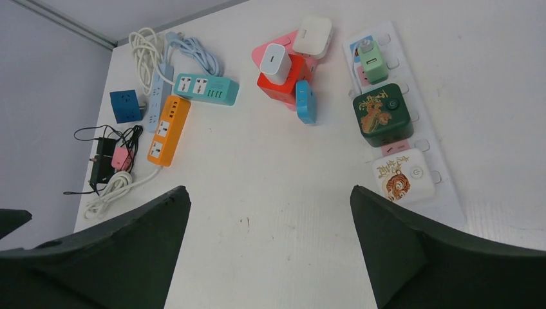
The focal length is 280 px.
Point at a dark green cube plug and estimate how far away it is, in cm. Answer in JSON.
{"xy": [384, 118], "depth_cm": 31.9}
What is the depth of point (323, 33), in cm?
44.5
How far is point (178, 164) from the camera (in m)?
0.62
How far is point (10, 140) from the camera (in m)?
0.72
